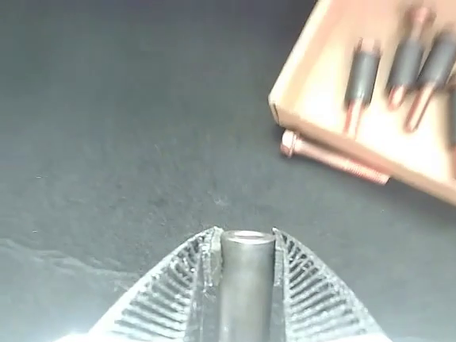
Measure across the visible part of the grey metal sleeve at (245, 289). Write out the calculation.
Physical span ≈ 1.8 cm
Edge pixels: (220, 289), (272, 291)
Span in the image = √((272 − 220)² + (291 − 289)²) = 52 px
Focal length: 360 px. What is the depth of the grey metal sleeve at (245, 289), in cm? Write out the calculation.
Distance = focal length × physical span ÷ span in the image = 360 × 1.8 ÷ 52 = 12.5 cm
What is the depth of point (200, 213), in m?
0.28
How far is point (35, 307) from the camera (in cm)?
29.6
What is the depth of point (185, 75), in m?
0.29
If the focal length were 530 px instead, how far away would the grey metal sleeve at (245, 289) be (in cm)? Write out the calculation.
Distance = focal length × physical span ÷ span in the image = 530 × 1.8 ÷ 52 = 18.3 cm
